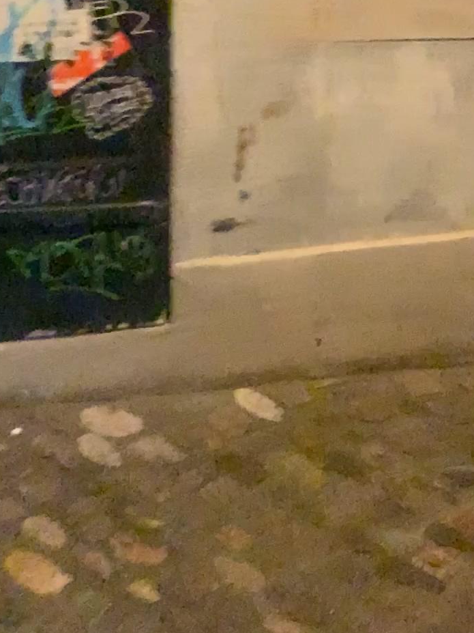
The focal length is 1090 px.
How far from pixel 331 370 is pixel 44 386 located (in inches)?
25.0

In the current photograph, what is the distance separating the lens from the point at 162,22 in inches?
80.2

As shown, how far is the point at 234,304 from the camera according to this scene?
2.32 meters

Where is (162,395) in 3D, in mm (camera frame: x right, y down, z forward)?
(-156, 167, 2315)

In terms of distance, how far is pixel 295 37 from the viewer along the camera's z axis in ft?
7.00

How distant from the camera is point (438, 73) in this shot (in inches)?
89.2

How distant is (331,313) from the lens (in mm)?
2399

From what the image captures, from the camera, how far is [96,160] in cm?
210

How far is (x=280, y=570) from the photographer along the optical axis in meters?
1.88

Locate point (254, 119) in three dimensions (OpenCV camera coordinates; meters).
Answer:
(0.04, -0.39, 2.17)

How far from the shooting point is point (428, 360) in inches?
99.4

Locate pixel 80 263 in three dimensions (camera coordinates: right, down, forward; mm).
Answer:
(-309, -106, 2171)

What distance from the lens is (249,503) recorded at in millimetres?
2034
